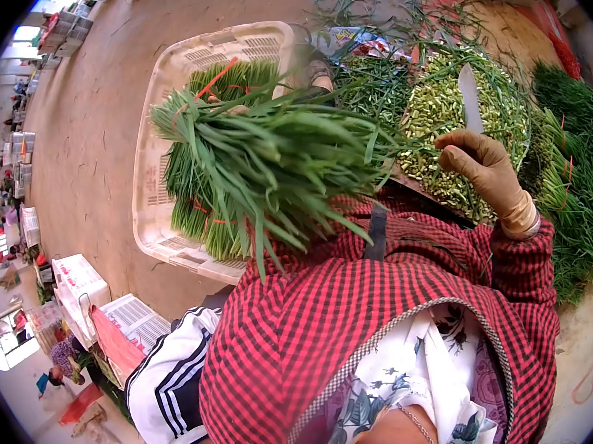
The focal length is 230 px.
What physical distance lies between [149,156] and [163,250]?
0.311 metres

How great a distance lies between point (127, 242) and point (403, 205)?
61.36 inches

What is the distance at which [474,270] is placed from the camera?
27.9 cm

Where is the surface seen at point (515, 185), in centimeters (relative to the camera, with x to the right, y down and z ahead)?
(24.8, -4.3, 16.5)

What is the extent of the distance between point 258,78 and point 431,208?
0.635 m

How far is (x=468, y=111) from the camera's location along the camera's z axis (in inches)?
13.53

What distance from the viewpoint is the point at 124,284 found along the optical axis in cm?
131.0

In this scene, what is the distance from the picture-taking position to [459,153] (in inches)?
8.06

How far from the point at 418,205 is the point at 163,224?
82.2cm

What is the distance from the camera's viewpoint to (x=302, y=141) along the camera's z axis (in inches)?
8.69

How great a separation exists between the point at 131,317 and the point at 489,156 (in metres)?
1.654

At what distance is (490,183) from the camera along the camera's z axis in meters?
0.182

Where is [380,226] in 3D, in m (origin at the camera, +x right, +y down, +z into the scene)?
(0.152, 0.007, 0.390)

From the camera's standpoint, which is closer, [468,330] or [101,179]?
[468,330]

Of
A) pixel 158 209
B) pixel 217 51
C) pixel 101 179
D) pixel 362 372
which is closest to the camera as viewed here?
pixel 362 372

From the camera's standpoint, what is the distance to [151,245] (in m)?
0.632

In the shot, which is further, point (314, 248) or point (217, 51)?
point (217, 51)

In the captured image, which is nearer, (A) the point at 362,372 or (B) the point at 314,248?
(A) the point at 362,372

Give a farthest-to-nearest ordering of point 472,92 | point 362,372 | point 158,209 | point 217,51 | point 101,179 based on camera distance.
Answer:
1. point 101,179
2. point 158,209
3. point 217,51
4. point 472,92
5. point 362,372

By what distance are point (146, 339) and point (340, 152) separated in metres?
1.290

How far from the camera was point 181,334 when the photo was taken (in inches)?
16.62

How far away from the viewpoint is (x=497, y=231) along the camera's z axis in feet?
0.741

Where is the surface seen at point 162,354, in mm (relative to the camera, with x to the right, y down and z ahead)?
(-291, 280, 362)
